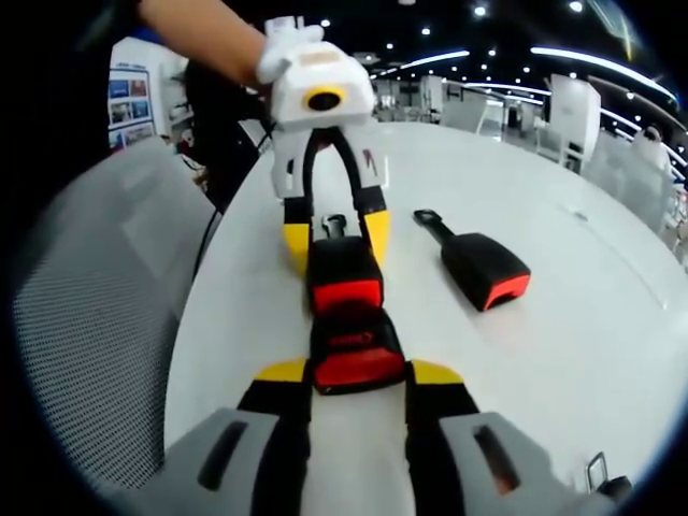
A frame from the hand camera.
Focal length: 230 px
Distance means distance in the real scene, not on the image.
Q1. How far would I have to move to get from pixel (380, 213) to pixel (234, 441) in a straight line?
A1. ~17.4 cm.

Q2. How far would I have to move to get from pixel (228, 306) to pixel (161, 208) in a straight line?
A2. ~17.8 cm.

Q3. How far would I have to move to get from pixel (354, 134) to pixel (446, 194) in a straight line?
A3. ~21.1 cm.

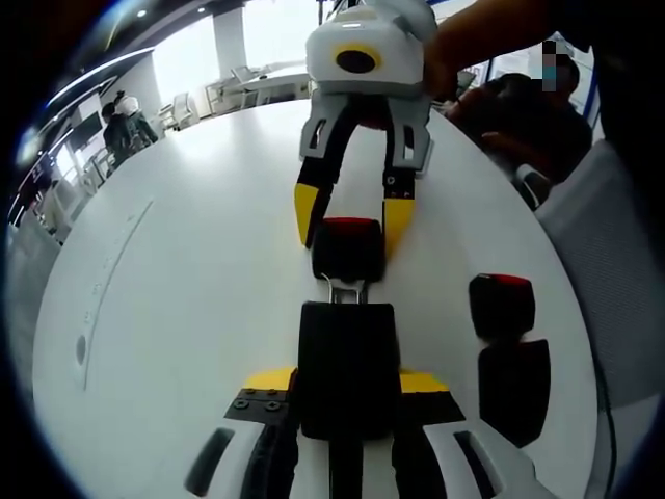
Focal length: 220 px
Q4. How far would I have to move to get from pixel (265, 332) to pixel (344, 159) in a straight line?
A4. ~22.4 cm.

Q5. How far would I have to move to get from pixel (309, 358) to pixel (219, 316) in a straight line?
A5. ~9.2 cm.

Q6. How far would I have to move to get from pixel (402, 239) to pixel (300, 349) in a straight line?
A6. ~12.6 cm.

